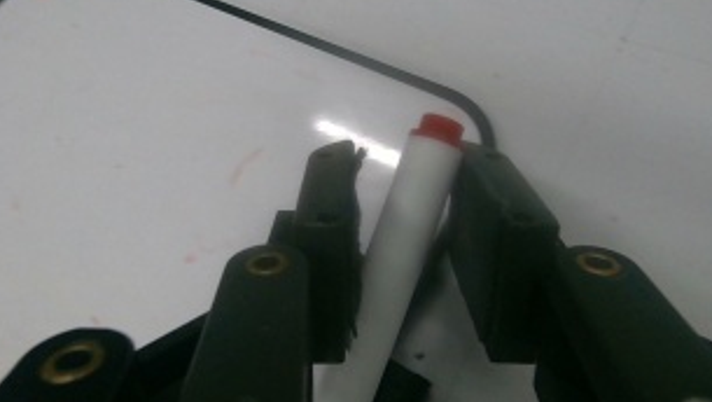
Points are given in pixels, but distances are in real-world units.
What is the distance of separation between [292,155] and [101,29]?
0.10 m

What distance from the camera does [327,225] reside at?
0.258 feet

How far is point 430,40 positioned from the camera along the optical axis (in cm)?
14.8

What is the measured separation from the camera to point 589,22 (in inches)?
5.46

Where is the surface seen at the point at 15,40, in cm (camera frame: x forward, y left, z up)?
(18.6, 12.7, 6.0)

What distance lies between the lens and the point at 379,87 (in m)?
0.14

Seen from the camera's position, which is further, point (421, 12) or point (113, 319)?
point (421, 12)

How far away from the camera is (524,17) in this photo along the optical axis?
0.14 m

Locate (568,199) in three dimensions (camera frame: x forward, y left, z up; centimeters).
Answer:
(12.0, -5.1, 0.0)

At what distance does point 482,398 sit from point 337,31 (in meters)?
0.11

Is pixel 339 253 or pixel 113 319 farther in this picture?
pixel 113 319

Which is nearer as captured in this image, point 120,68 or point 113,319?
point 113,319

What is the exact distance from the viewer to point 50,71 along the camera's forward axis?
0.17 m

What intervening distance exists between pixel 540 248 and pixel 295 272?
35mm

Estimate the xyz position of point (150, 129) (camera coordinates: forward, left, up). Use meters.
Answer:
(0.152, 0.062, 0.022)

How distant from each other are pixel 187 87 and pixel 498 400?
0.401 ft

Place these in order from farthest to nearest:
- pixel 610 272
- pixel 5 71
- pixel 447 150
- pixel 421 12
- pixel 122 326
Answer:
1. pixel 5 71
2. pixel 421 12
3. pixel 122 326
4. pixel 447 150
5. pixel 610 272

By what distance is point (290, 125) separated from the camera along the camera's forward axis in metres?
0.14

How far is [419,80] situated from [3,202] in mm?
129

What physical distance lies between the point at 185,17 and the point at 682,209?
0.517 ft

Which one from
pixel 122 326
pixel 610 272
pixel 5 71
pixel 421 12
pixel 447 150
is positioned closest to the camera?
pixel 610 272

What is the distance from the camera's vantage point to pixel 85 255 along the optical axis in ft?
0.45

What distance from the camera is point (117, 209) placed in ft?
0.47
